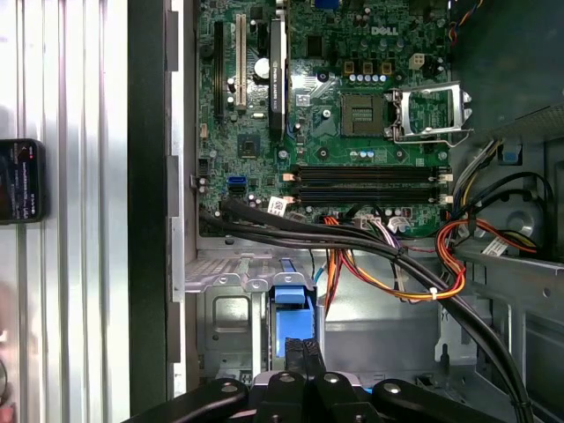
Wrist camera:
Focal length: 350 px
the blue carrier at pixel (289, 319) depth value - 194 mm
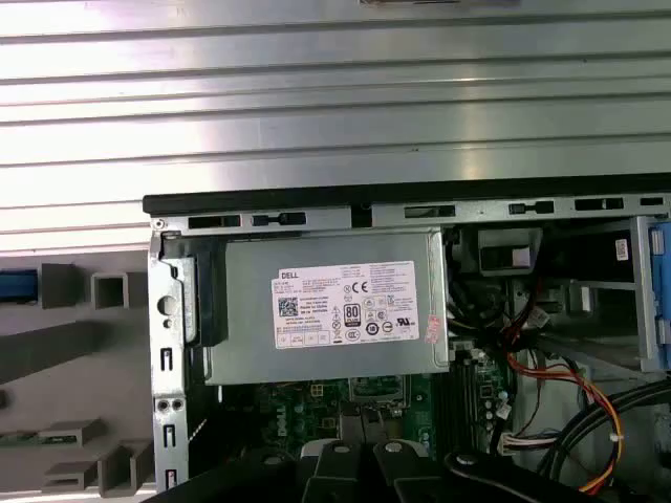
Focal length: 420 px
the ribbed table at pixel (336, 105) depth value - 387 mm
